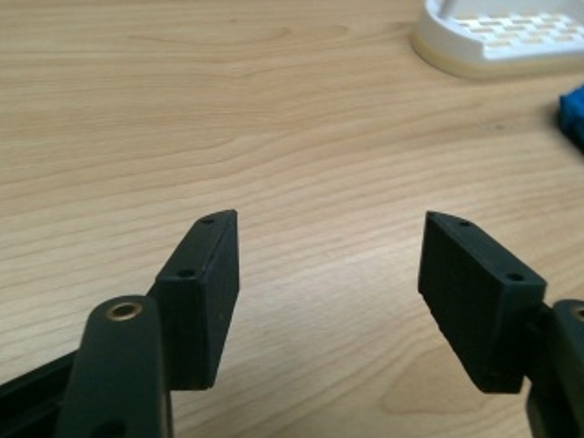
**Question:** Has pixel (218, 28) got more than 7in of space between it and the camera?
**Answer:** yes

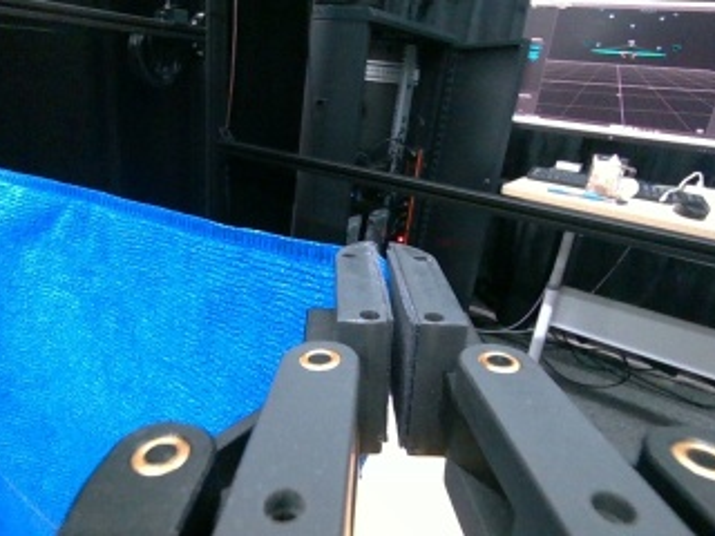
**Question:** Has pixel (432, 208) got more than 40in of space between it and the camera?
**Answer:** yes

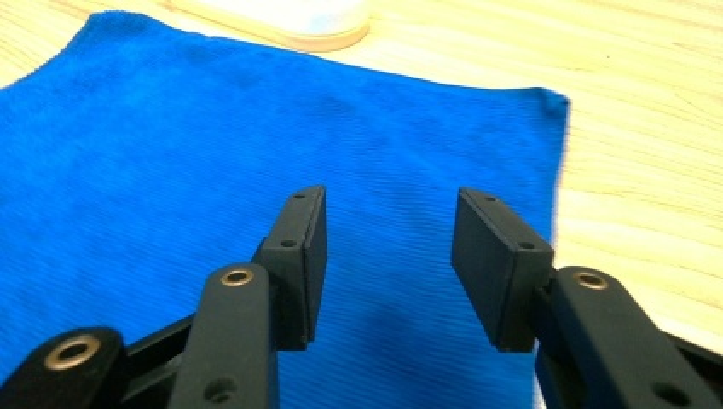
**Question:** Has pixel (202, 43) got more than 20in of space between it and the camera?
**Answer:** no

